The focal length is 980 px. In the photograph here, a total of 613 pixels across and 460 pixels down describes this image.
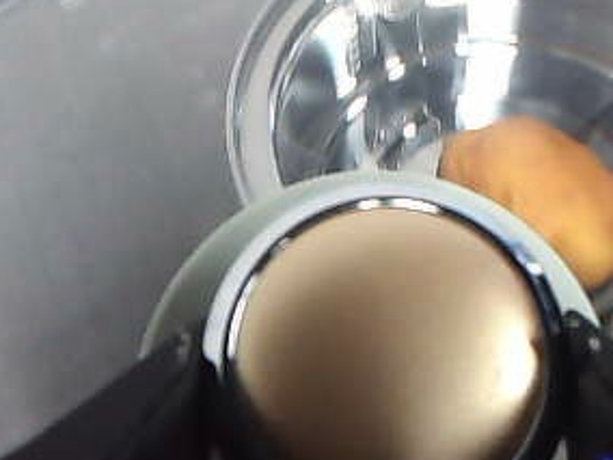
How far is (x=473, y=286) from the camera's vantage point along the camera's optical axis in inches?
4.44

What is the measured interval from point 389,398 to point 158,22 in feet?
1.633

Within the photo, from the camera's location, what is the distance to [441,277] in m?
0.113

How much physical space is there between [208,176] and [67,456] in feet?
1.469

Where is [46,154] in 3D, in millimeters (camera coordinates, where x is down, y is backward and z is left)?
(-43, -560, 144)

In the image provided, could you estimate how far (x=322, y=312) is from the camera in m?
0.112

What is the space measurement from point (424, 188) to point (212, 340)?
0.031 meters

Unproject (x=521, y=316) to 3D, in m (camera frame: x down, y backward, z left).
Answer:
(0.010, -0.112, -0.025)

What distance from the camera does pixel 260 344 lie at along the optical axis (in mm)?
112

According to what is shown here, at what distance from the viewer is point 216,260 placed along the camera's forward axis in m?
0.129

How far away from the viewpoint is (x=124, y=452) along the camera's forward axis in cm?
9.7

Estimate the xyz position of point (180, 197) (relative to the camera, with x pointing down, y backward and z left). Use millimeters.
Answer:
(-18, -536, 68)

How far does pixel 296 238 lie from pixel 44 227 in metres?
0.443

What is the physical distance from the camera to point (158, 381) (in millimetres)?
113

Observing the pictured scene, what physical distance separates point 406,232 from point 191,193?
42.7 cm

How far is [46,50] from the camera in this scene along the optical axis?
0.601 metres

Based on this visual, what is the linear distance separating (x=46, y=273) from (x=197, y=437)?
425mm

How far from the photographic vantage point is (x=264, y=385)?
11.1 cm
